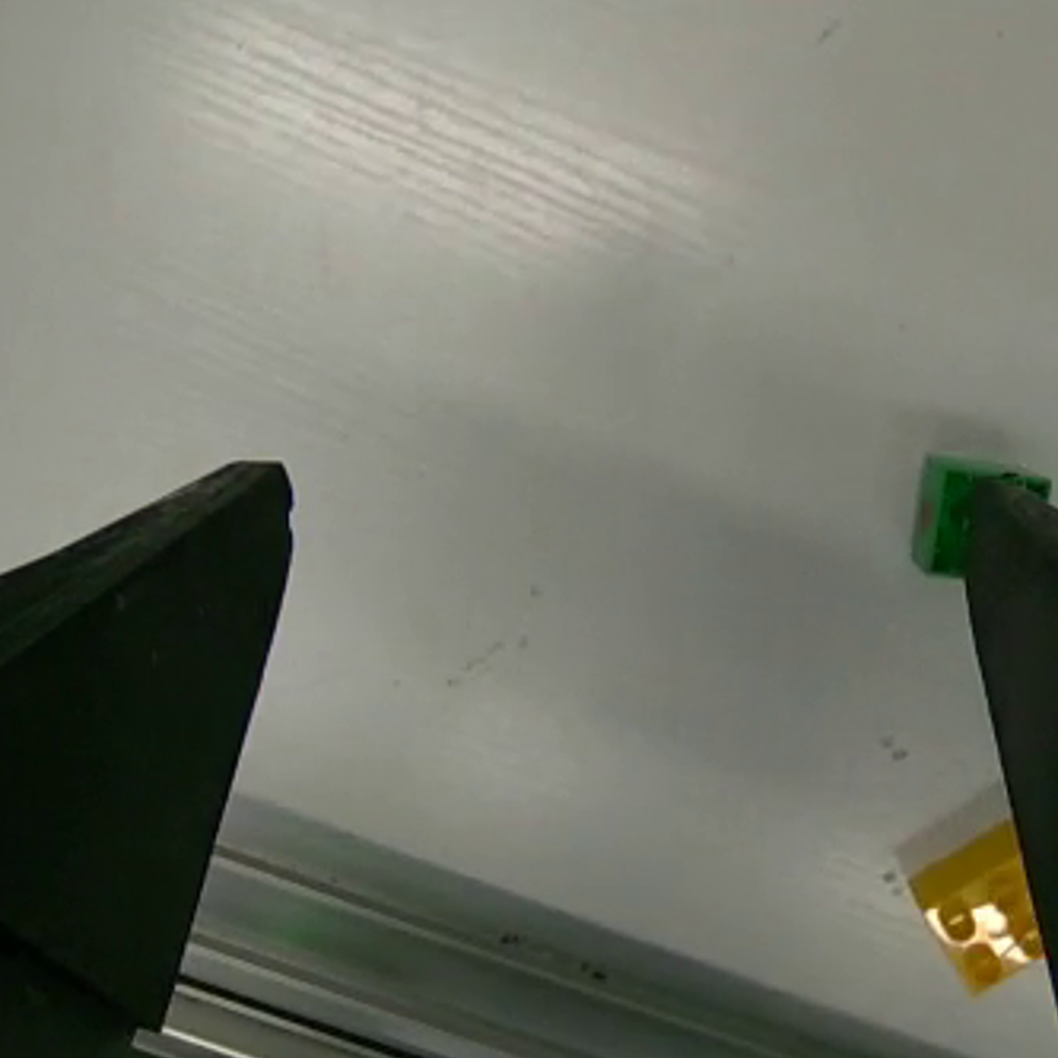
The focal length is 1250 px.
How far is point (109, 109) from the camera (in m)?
0.354
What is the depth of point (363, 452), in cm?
36.3
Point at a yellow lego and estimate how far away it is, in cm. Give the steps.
Position in the image: (976, 907)
Edges: (957, 852), (1022, 964)
Size in the image = sqrt((1022 - 957)^2 + (964 - 852)^2) = 129 px
True size ≈ 3.7 cm
Distance from the camera = focal length * true size / size in the image = 1250 * 3.7 / 129 = 35.9 cm
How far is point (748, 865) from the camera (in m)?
0.377
